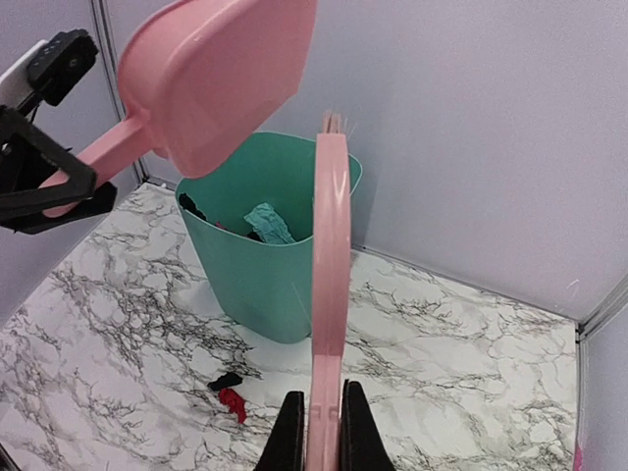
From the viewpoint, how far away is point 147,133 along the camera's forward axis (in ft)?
0.554

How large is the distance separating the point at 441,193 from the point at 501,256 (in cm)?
17.7

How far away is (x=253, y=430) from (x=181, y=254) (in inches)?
15.31

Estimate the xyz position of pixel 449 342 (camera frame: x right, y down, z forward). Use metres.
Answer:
(0.252, 0.192, 0.534)

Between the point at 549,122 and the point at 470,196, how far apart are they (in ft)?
0.615

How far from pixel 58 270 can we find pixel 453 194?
32.91 inches

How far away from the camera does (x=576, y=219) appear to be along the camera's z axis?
443 millimetres

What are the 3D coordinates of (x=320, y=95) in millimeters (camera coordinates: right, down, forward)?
(24, -228, 531)

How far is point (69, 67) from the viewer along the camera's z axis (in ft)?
0.573

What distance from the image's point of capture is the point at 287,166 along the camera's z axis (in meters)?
0.534

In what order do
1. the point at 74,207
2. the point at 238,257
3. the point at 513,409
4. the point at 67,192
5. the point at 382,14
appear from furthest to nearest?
the point at 513,409 > the point at 382,14 > the point at 238,257 > the point at 74,207 > the point at 67,192

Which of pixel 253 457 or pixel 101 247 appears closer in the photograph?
pixel 253 457

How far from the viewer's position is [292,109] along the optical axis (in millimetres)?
570

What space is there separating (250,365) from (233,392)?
5.8cm

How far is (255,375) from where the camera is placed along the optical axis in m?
0.495

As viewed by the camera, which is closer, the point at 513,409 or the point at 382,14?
the point at 382,14

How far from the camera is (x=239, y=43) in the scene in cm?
14.8

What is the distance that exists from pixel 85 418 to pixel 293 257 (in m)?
0.447

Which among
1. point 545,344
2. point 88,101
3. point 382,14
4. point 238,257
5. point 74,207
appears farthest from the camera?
point 88,101

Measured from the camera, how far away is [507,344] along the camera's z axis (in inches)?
20.55

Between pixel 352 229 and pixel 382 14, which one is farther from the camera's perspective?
pixel 352 229

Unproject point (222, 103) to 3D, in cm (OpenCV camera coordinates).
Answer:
(-4.7, -7.2, 17.6)

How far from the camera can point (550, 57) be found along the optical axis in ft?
1.069
